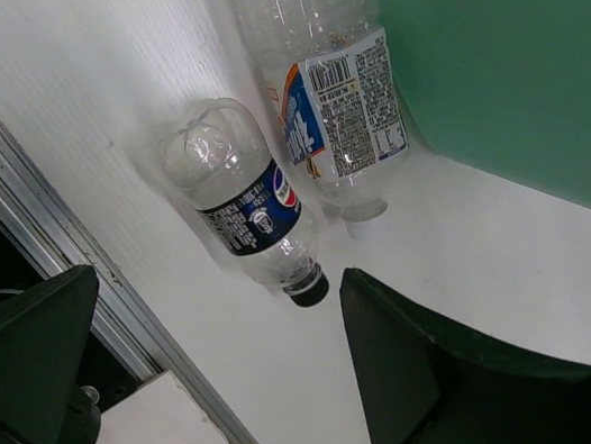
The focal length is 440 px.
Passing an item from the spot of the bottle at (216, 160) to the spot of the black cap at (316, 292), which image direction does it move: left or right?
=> Right
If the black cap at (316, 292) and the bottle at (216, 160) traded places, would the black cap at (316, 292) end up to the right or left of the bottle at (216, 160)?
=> Left
